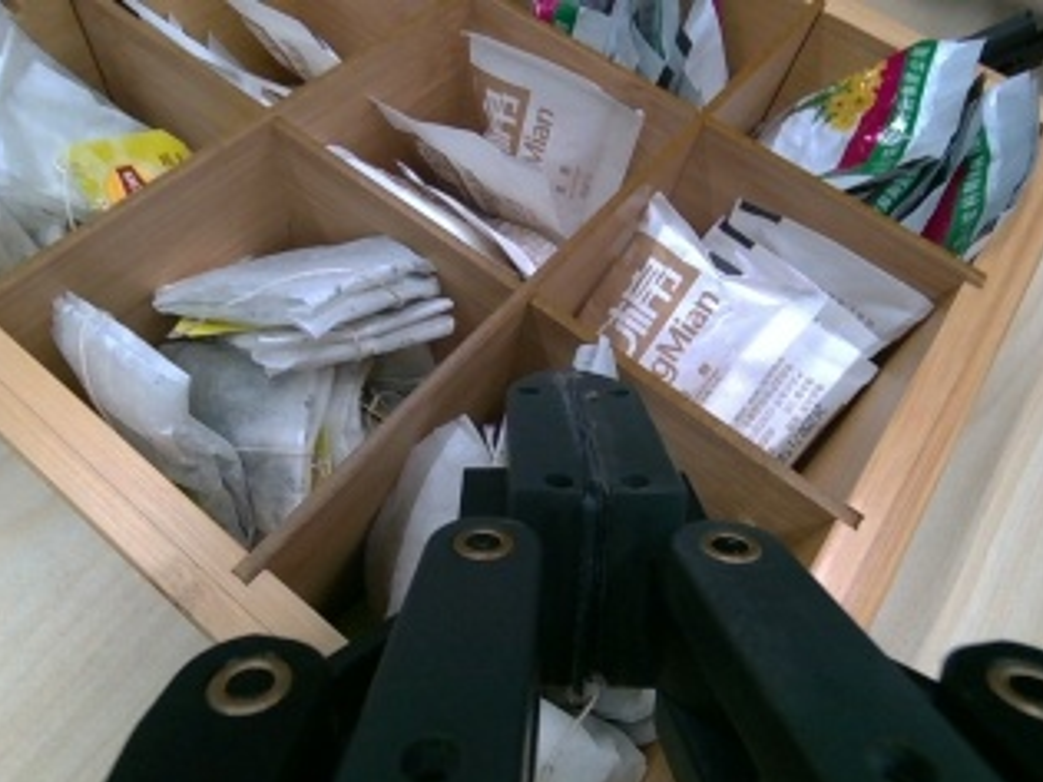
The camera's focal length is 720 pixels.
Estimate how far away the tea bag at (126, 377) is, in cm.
13.2
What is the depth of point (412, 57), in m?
0.177
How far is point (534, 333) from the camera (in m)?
0.142
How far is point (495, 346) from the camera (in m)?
0.135
